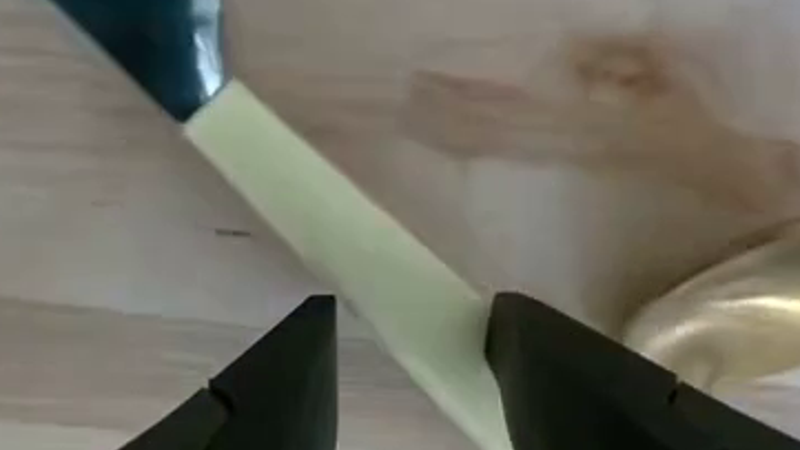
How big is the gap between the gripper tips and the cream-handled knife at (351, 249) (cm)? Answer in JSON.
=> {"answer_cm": 1.6}
